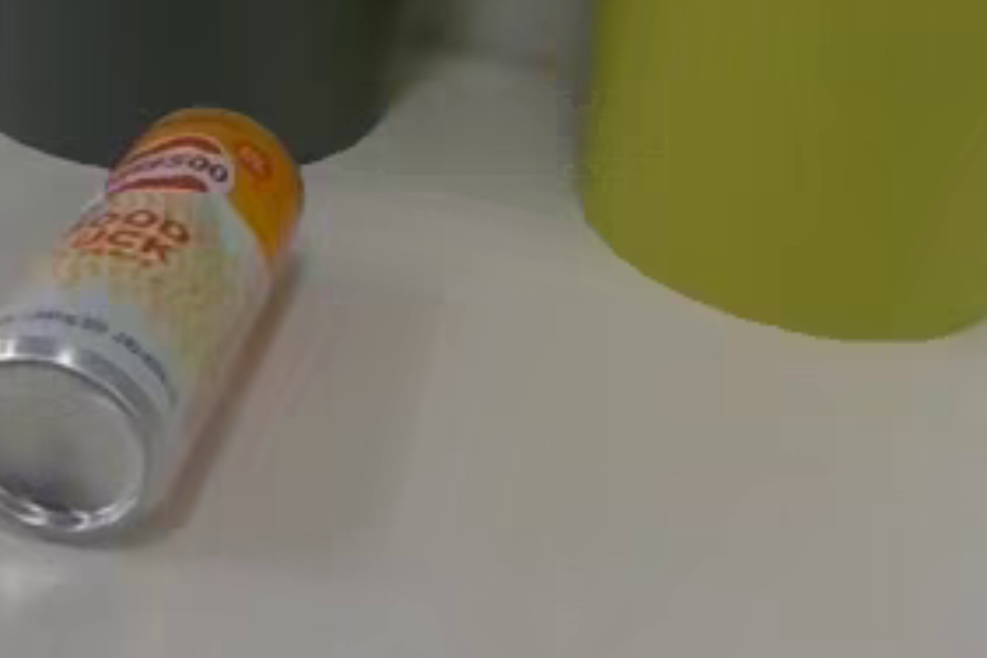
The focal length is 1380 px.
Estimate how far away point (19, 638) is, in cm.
28.1
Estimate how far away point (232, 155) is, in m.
0.37
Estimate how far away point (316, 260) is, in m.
0.43
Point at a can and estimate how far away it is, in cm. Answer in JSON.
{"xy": [113, 362], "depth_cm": 28.7}
